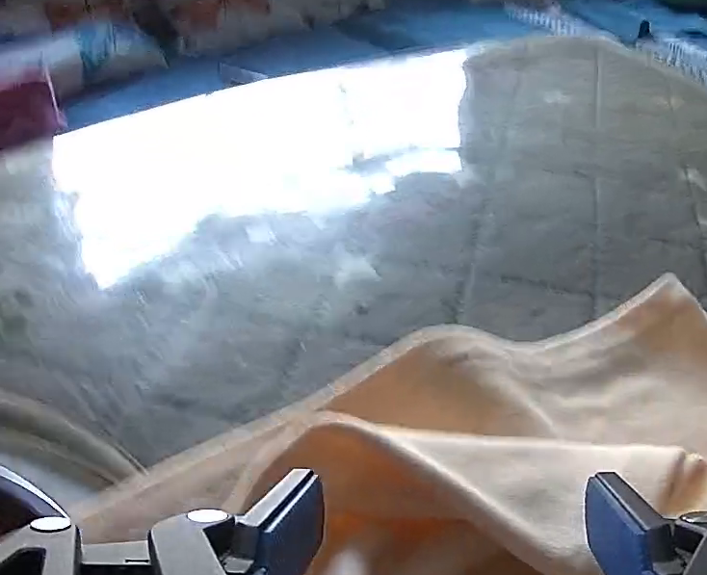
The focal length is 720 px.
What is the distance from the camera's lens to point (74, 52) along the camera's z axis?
1.365 metres

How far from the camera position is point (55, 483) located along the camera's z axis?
227 millimetres

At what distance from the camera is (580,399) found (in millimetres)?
241

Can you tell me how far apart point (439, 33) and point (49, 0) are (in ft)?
3.027

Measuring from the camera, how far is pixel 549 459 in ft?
0.614

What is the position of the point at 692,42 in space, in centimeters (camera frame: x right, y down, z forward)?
(81.7, -61.9, 155.8)

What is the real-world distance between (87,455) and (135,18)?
61.11 inches

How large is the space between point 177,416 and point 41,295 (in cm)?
10.9

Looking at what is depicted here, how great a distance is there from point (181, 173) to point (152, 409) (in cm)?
17.7

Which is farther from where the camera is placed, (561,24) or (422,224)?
(561,24)

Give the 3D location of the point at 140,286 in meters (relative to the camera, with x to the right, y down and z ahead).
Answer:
(-0.096, -0.001, 0.310)

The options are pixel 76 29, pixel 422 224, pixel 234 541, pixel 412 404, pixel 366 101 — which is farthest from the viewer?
pixel 76 29

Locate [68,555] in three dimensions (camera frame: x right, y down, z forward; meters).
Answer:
(-0.039, 0.035, 0.086)

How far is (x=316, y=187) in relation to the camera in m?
0.374

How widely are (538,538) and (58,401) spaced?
0.185 m

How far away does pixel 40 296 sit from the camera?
0.308 m

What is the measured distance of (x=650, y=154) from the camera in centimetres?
40.3

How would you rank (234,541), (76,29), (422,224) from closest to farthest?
(234,541), (422,224), (76,29)

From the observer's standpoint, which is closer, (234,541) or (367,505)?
(234,541)

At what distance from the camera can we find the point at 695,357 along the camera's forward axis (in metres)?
0.249

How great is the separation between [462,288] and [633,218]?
11.2cm

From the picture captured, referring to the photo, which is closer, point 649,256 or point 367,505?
point 367,505

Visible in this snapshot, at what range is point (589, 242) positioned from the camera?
0.328m
